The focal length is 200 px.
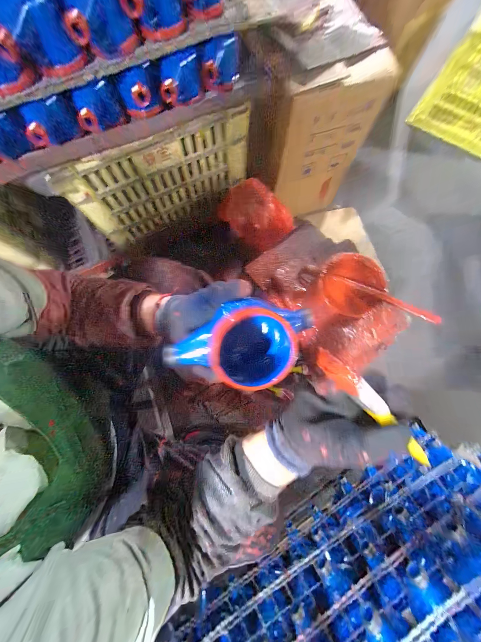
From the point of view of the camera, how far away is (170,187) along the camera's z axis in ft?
1.960

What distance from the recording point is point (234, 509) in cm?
24.0

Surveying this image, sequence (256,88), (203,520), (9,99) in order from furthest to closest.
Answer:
(256,88), (9,99), (203,520)

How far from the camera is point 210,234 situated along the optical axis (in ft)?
2.508

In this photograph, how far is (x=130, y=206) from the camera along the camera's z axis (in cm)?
59.5

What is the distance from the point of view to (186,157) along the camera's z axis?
552 mm

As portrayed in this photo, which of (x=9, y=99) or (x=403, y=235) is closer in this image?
(x=9, y=99)

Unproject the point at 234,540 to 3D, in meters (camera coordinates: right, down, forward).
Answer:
(-0.007, 0.258, 0.241)

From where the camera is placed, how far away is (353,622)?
34.5 centimetres

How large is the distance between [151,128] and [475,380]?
1.381 meters

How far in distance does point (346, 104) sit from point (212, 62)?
41.1cm

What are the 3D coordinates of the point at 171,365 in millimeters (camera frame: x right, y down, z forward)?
(-75, 49, 223)

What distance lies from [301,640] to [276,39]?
117.4 cm

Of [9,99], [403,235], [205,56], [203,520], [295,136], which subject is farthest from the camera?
[403,235]

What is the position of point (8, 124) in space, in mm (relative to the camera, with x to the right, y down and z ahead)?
(-373, -316, 329)

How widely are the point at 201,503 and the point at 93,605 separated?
0.381ft

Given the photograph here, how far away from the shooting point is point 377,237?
1.100 m

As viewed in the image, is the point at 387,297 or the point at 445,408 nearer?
the point at 387,297

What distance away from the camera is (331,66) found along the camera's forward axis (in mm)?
553

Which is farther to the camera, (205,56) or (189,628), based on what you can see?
(189,628)

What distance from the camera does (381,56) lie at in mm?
593

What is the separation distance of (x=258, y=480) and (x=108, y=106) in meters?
0.645

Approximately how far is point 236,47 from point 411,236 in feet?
3.467
